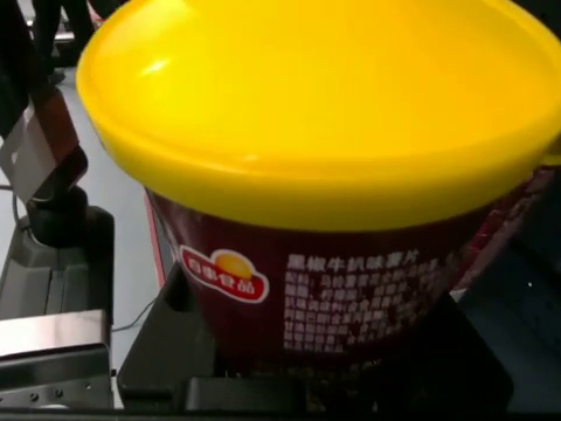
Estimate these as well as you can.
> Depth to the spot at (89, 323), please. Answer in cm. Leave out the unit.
48.4
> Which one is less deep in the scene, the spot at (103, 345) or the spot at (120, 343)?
spot at (103, 345)
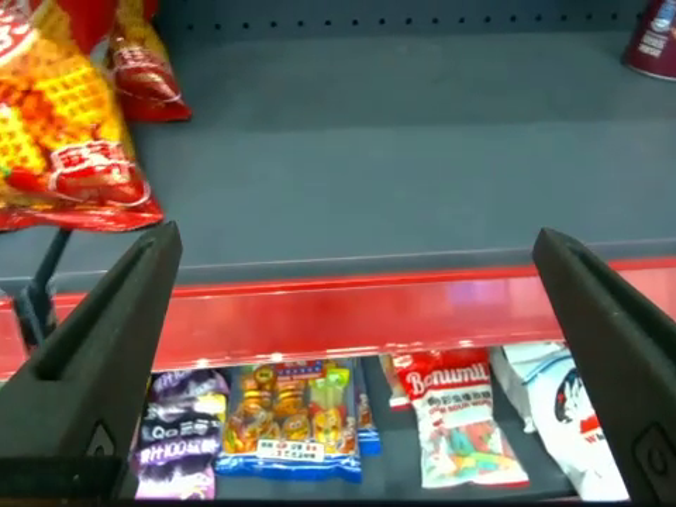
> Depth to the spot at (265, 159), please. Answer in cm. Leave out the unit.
27.9
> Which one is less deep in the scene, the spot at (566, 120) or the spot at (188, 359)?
spot at (188, 359)
